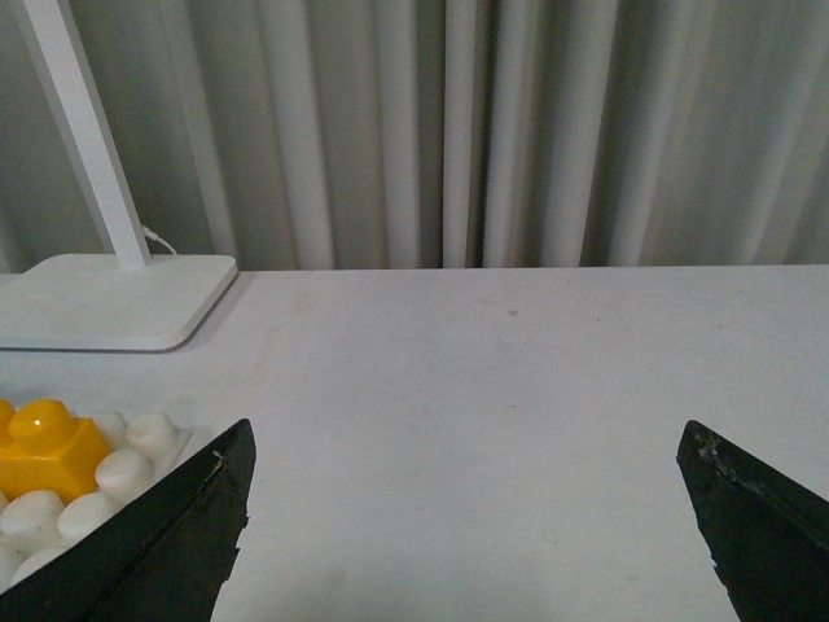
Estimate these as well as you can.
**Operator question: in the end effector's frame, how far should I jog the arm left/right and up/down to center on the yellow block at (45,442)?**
Shift 19.2 cm to the left and 11.1 cm down.

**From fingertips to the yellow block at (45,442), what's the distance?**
Looks like 24.8 cm.

